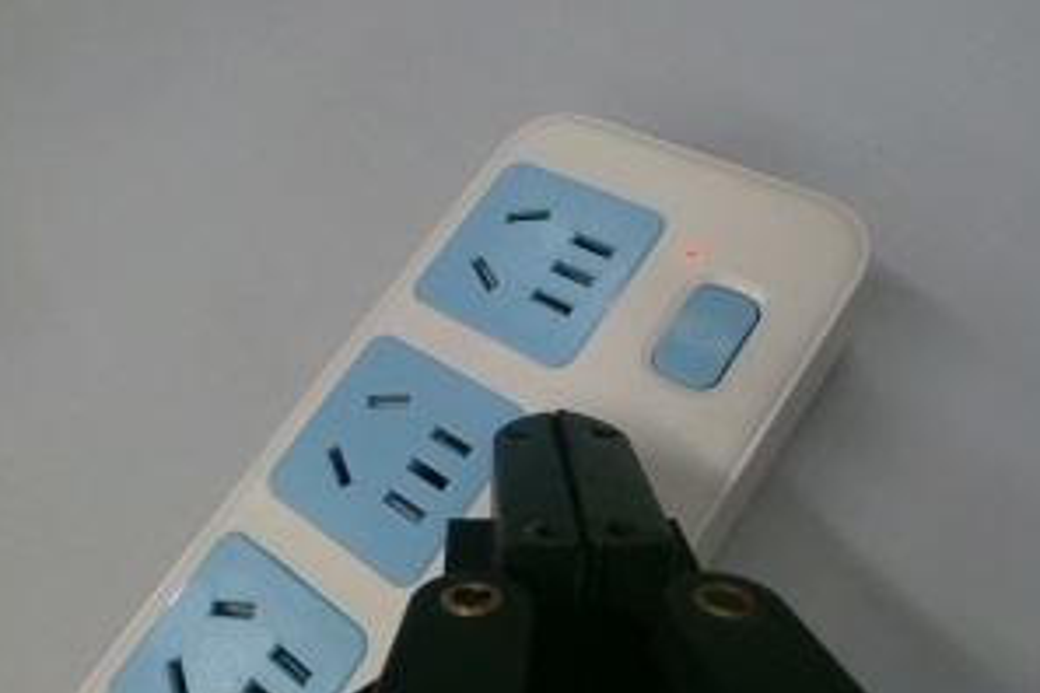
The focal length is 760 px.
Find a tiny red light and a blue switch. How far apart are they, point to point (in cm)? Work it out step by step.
Tiny red light: pixel (691, 253), depth: about 12.5 cm
Blue switch: pixel (705, 334), depth: about 11.9 cm
Difference across the image: about 1.4 cm
Depth difference = 12.5 - 11.9 = 0.6 cm
Total distance = sqrt(difference across the image^2 + depth difference^2) = sqrt(1.4^2 + 0.6^2) = 1.5 cm
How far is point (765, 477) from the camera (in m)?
0.136
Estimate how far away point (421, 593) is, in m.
0.070
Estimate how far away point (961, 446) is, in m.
0.129
